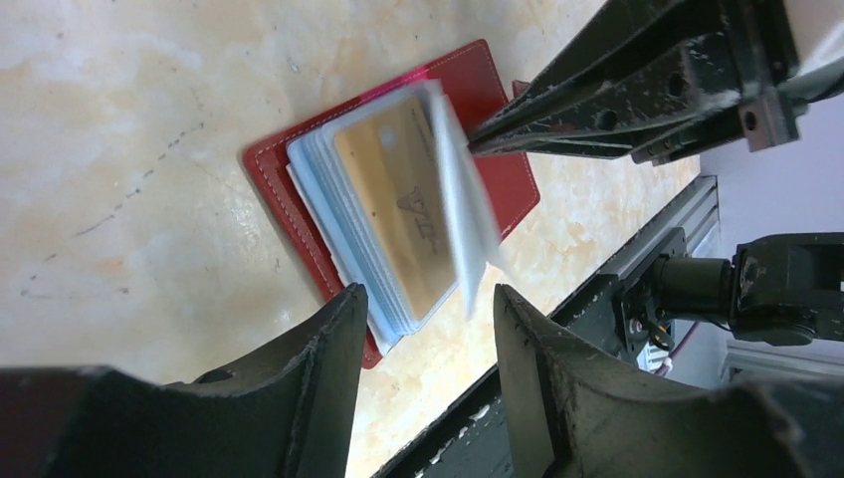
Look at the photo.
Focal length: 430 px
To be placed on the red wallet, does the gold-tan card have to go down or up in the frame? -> up
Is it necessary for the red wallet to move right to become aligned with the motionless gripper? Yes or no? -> No
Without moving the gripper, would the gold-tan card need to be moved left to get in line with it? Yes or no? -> No
